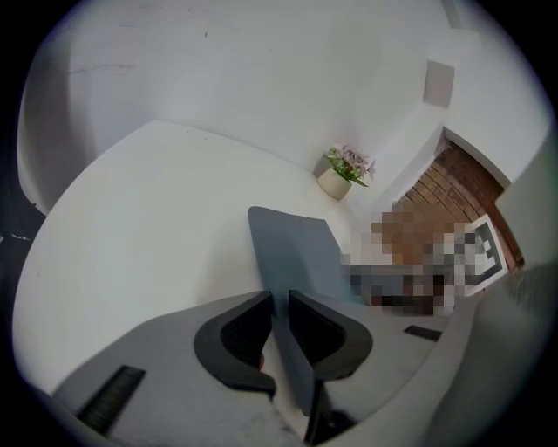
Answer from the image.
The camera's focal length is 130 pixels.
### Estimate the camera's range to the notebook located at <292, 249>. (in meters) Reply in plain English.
The notebook located at <292, 249> sits 0.157 m from the camera.

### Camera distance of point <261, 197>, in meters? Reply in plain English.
Point <261, 197> appears at a camera distance of 0.222 m.

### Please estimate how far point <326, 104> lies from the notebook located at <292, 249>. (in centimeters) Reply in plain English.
Between point <326, 104> and the notebook located at <292, 249>, the distance is 49.4 cm.

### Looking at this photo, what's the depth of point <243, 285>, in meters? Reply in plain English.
Seen from the camera, point <243, 285> lies at a depth of 0.109 m.

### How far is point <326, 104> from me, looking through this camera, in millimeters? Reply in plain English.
In this image, the depth of point <326, 104> is roughly 342 mm.

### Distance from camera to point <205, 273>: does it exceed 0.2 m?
No.

